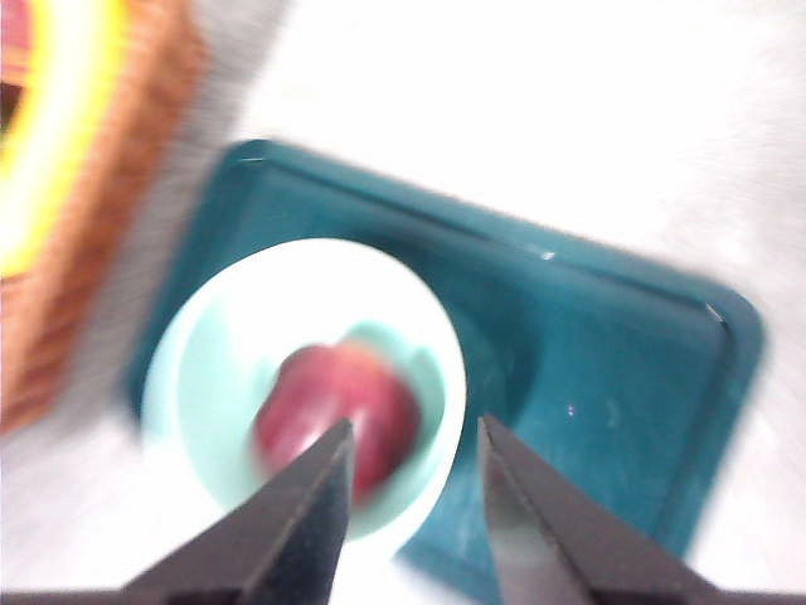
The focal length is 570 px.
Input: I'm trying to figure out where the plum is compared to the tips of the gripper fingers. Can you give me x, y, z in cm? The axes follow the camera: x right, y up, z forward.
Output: (-3.5, -0.3, 9.5)
